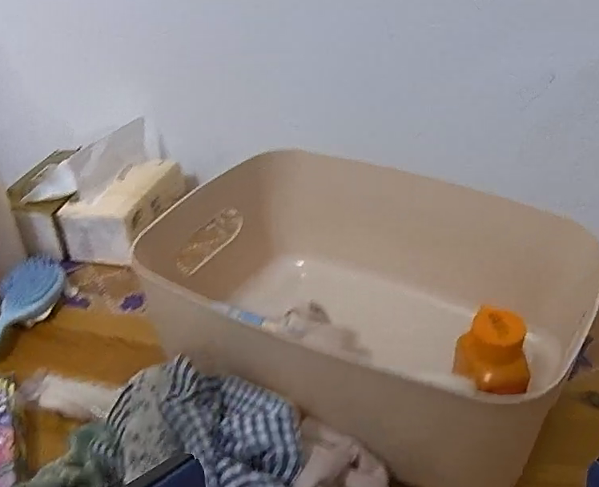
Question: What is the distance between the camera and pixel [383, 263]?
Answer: About 460 mm.

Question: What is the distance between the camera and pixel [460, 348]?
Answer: About 334 mm.

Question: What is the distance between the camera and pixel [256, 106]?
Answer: About 556 mm.

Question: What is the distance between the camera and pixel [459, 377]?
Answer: About 332 mm.

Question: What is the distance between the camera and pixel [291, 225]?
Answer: About 491 mm.

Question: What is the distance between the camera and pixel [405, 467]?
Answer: About 294 mm.

